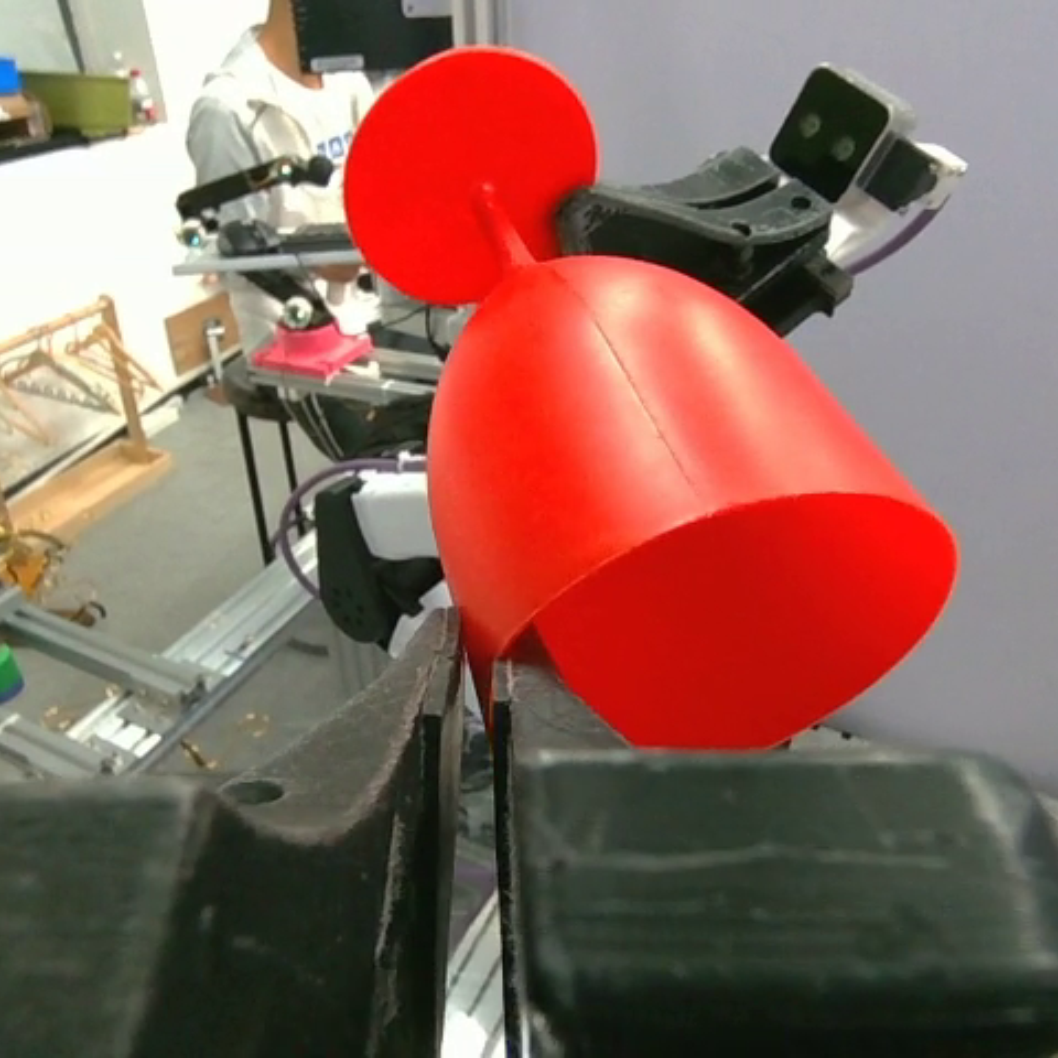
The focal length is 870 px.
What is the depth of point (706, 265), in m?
0.296
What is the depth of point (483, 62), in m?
0.224
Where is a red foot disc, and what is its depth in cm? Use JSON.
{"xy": [481, 115], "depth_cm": 23.2}
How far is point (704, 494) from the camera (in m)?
0.113
